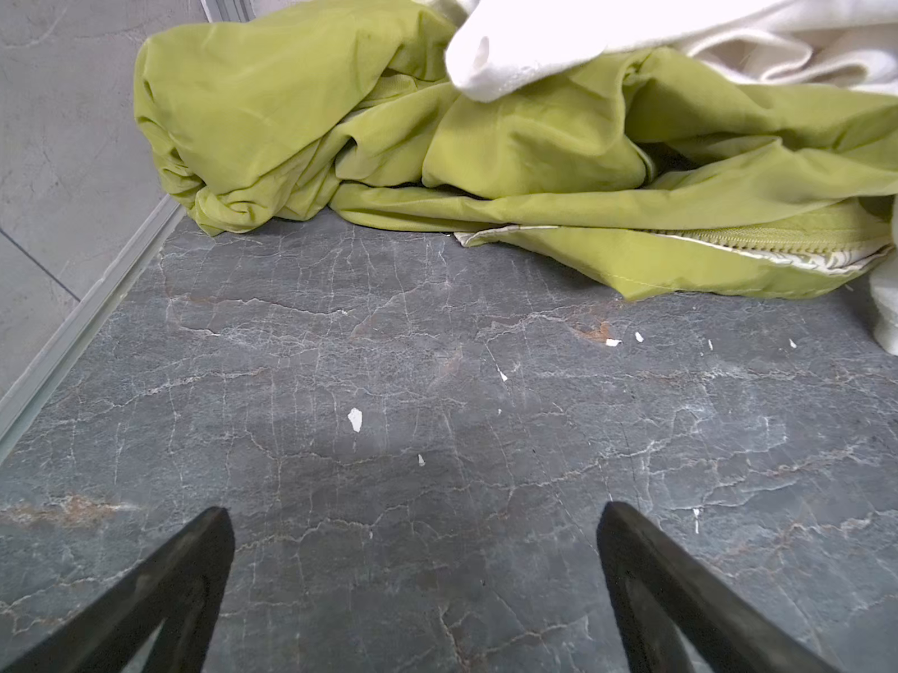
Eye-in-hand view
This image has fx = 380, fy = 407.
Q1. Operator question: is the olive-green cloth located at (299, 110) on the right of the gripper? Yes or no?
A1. no

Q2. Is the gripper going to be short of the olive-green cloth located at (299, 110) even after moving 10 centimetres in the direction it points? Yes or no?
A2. yes

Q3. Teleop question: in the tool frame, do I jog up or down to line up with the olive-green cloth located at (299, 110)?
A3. up

